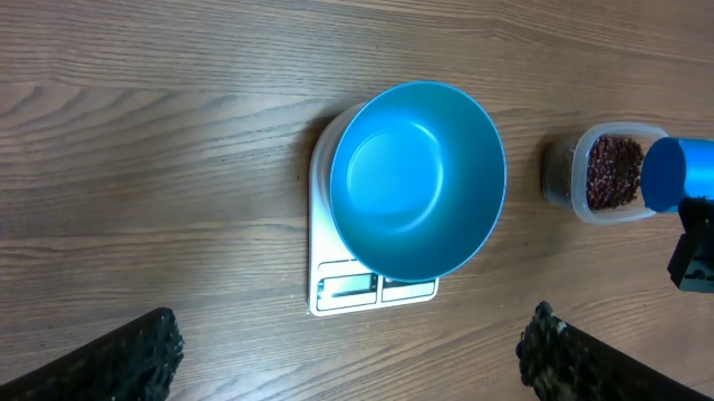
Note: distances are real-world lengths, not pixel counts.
Determine the distance from the spot at <643, 307> to the spot at <330, 341>.
=> 54.6 centimeters.
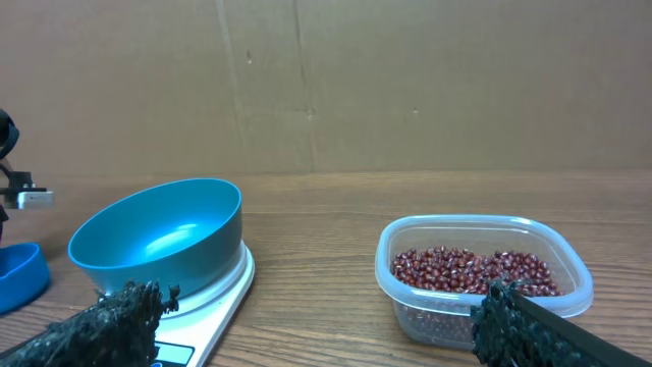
Determine the distance from the spot at <267, 89> to the spot at <184, 187>.
=> 27.4 centimeters.
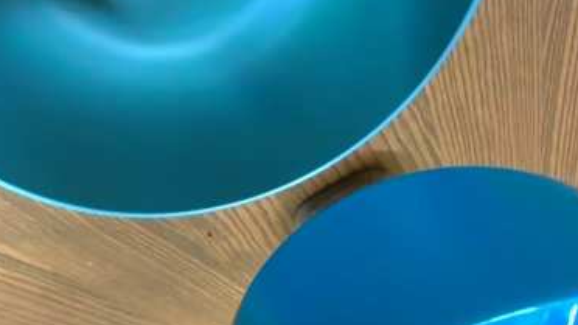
Determine the distance from the spot at <236, 137> to the spot at <193, 181>.
=> 2.6 centimeters.
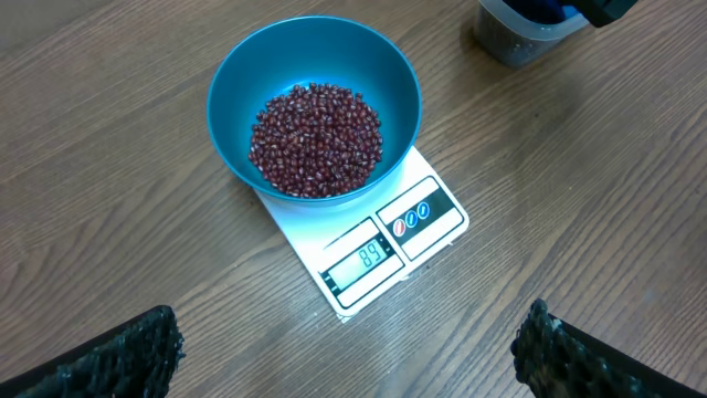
Determine the distance from the spot at <471, 276> to the spot at <685, 90>.
=> 35.1 centimeters.
